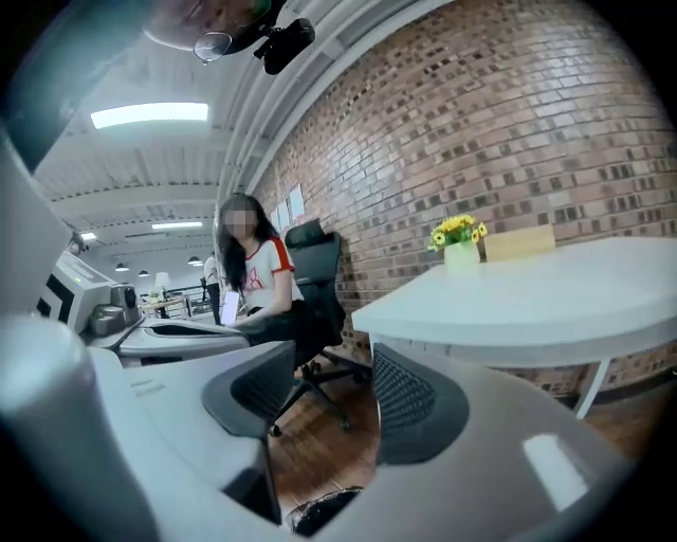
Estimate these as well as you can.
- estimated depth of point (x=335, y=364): 111 cm
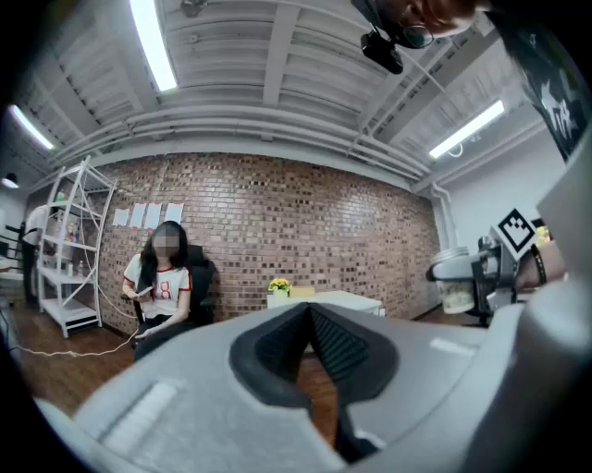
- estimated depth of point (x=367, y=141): 129 cm
